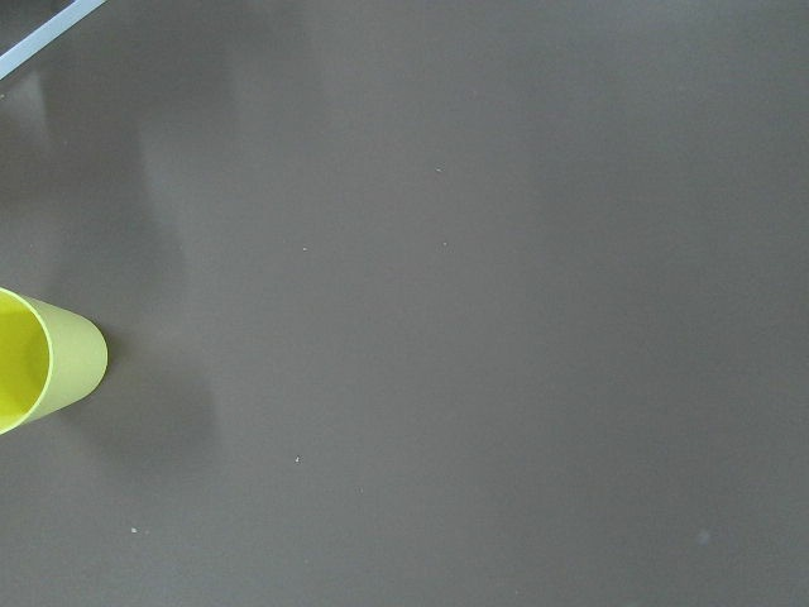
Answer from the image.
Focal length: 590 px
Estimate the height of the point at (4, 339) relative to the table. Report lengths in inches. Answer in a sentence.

Measured up from the table, the point at (4, 339) is at 0.8 inches.

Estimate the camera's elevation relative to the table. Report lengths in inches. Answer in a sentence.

The lens's height over the table is 14.6 inches.

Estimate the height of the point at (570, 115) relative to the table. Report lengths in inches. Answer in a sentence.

Measured up from the table, the point at (570, 115) is at 0.0 inches.

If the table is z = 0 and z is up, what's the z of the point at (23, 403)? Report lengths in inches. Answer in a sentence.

Relative to the table, the height of the point at (23, 403) is 0.7 inches.

